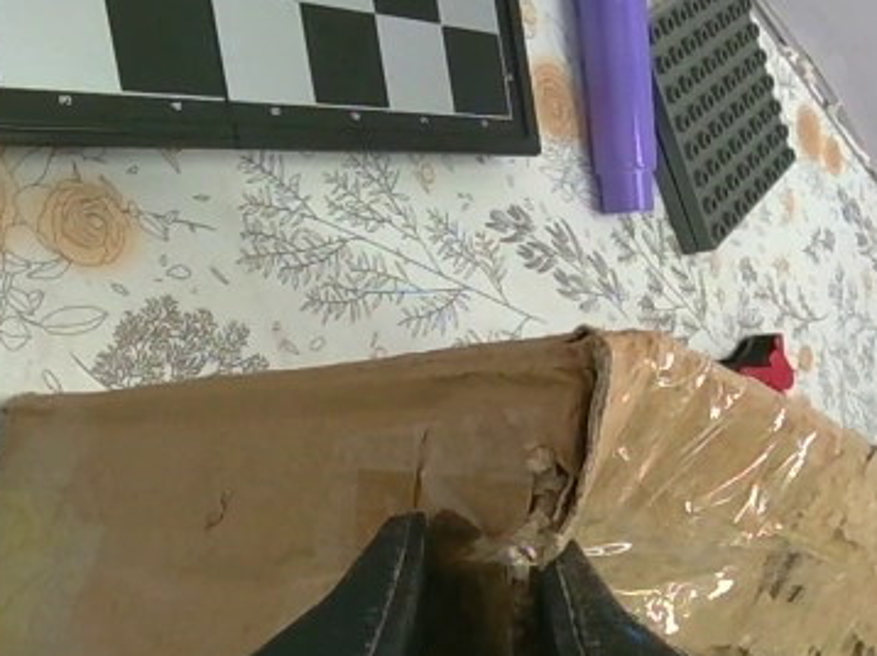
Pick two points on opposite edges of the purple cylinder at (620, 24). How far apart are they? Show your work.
Real size ≈ 3.3 cm
Opposite edges: (579, 28), (647, 23)
Apparent size = sqrt((647 - 579)^2 + (28 - 23)^2) = 68 px
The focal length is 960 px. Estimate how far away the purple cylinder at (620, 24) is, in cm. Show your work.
Distance from the camera = focal length * real size / apparent size = 960 * 3.3 / 68 = 46.6 cm
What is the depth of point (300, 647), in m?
0.096
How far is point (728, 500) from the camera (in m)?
0.163
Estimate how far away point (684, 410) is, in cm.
14.6
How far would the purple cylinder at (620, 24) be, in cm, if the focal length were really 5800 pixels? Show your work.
Distance from the camera = focal length * real size / apparent size = 5800 * 3.3 / 68 = 281.5 cm
